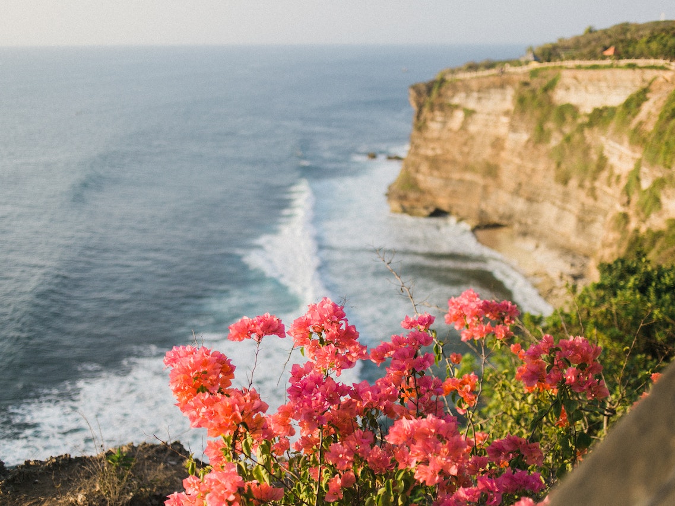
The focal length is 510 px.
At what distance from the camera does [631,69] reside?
25838 mm

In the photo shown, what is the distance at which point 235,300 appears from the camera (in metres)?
25.7

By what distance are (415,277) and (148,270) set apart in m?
15.0

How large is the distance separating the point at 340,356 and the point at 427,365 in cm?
72

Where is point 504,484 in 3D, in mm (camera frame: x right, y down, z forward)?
(1085, 1504, 3301)

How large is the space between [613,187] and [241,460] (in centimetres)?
2736

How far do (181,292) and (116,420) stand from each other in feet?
32.3

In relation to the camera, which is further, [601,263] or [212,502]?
[601,263]

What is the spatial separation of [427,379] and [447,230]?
32088mm

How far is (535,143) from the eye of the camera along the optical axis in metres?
31.1

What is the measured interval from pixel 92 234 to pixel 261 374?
56.8 ft

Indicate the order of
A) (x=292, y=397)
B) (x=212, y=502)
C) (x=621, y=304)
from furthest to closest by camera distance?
(x=621, y=304), (x=292, y=397), (x=212, y=502)

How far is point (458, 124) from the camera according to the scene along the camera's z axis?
3708cm

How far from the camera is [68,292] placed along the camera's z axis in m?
24.5

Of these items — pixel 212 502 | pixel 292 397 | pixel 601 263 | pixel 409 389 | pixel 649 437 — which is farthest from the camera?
pixel 601 263

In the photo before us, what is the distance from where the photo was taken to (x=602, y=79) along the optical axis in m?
27.5

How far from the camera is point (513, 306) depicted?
5.18 m

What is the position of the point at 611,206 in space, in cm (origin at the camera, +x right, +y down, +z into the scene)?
(1403, -240, 2602)

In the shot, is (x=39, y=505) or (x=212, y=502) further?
(x=39, y=505)

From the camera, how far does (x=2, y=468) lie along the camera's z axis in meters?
9.46

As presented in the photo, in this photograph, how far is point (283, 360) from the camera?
66.6 ft

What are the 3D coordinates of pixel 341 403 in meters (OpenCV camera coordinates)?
(0.03, 1.07, 3.62)
